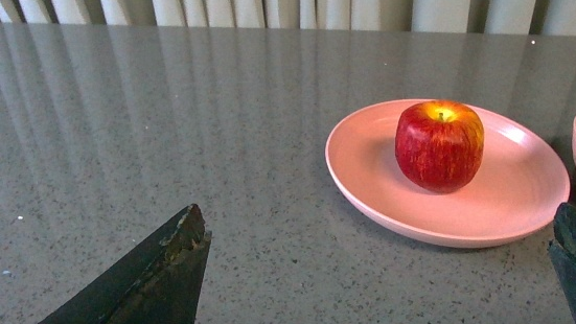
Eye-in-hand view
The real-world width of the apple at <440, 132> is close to 6.4 centimeters.
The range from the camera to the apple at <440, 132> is 30.3 centimeters.
